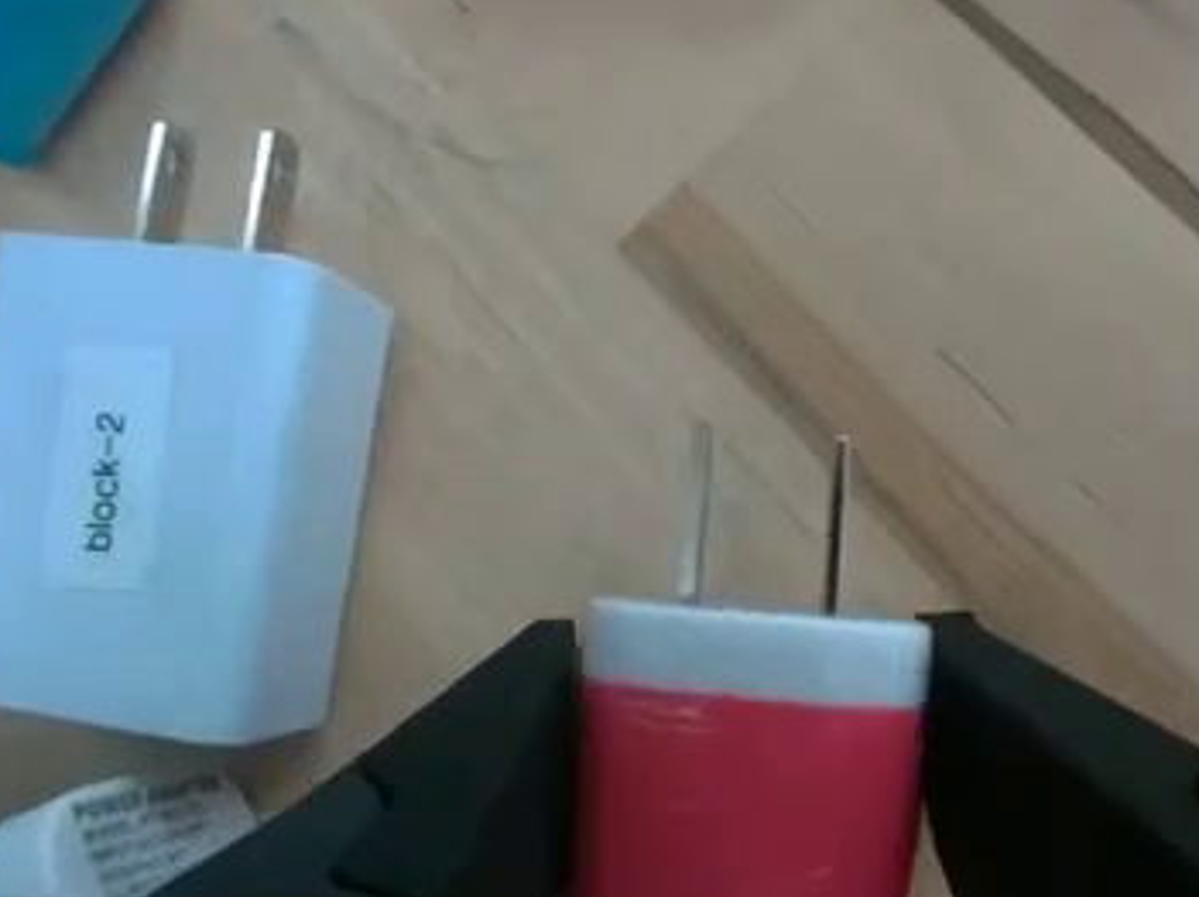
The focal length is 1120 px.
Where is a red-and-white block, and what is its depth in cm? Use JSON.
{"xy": [748, 782], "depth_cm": 8.8}
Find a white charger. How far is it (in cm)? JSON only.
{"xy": [169, 426], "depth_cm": 10.3}
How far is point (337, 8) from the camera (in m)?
0.132
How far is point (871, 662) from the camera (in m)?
0.088
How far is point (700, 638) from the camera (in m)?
0.088
